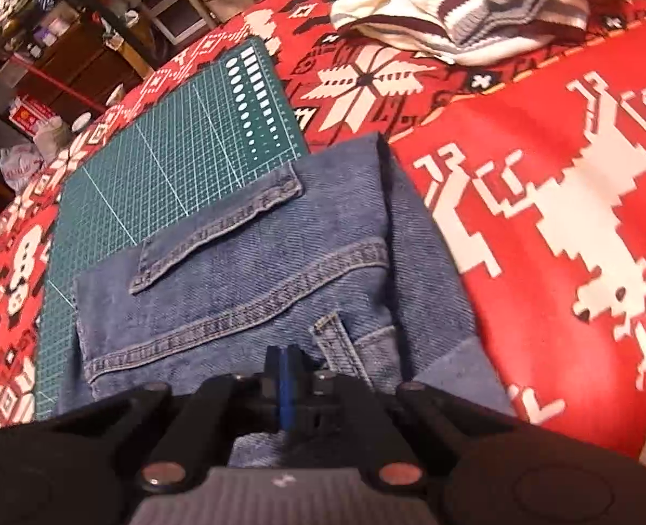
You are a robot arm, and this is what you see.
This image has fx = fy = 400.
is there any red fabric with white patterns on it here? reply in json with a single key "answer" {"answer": "yes"}
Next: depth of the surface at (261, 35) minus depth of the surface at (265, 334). 194 mm
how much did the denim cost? can't tell from the photo
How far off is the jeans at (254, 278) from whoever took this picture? 187 mm
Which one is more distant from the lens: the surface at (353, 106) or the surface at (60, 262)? the surface at (60, 262)
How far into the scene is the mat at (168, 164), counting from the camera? 327 mm
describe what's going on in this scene a black gripper is positioned over a piece of folded blue denim with thick stitched seams. the denim lies partly on a green gridded mat, on top of a red cloth with white festive patterns. a striped knit item sits at the top, and there's some clutter off in the far left corner.
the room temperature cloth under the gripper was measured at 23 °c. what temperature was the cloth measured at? 23 °c
